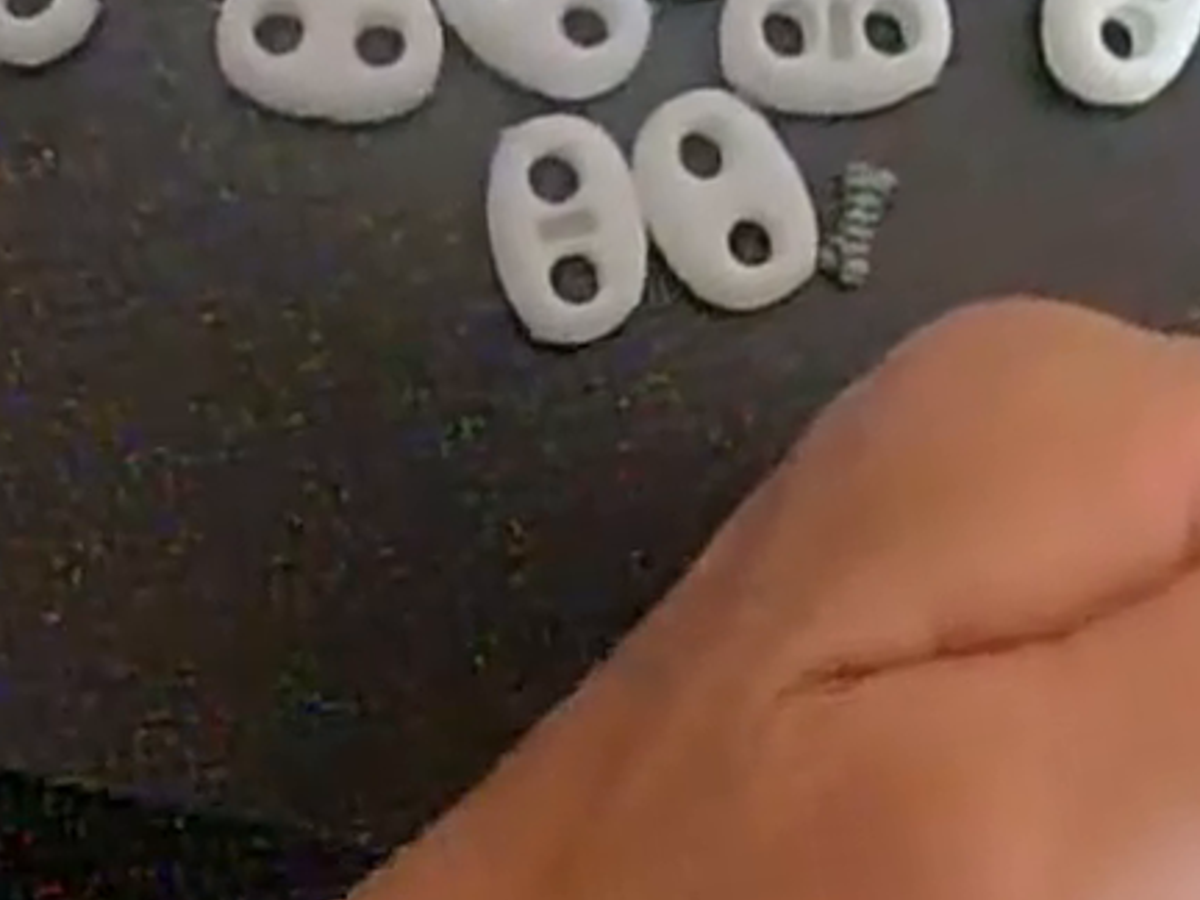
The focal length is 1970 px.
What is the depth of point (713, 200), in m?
0.197
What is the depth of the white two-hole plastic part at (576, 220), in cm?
19.9
